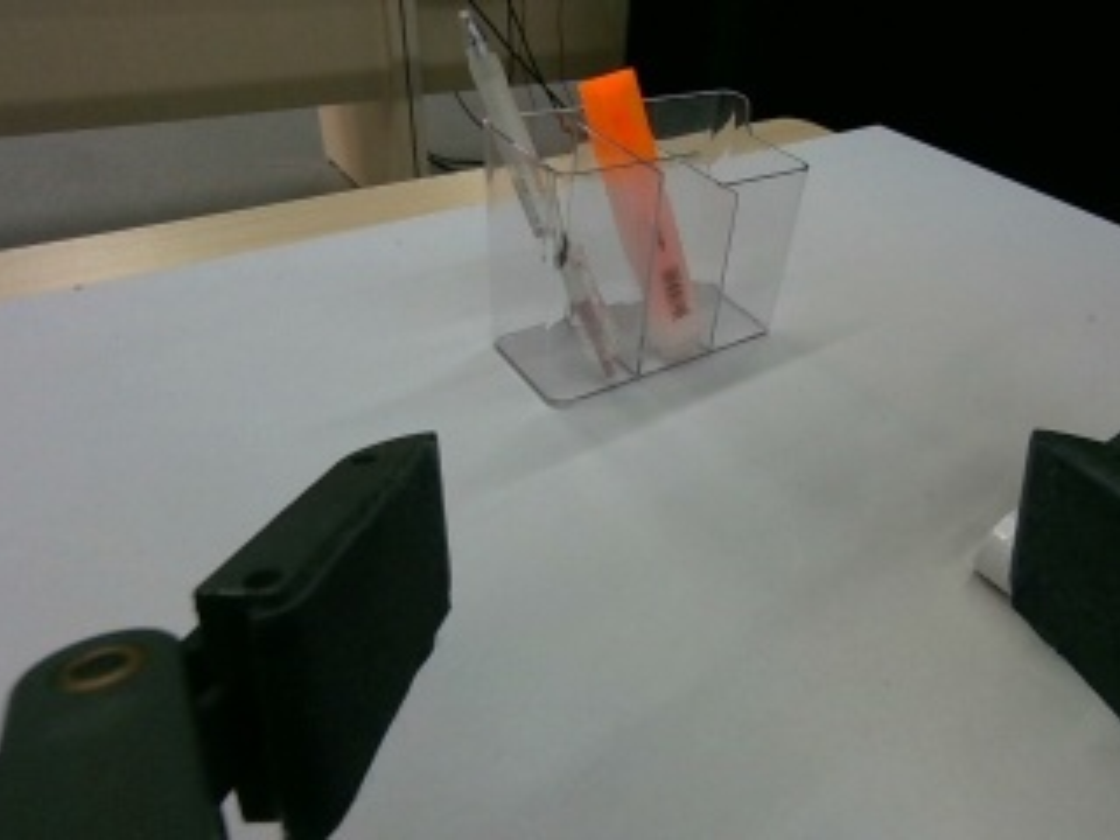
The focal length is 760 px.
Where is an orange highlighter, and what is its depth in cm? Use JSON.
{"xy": [624, 141], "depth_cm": 31.6}
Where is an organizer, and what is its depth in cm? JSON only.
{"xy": [701, 204], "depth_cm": 29.7}
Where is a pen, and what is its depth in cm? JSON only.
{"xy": [540, 204], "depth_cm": 27.7}
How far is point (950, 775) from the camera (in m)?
0.213
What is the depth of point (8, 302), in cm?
33.2
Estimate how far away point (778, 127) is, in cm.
71.4
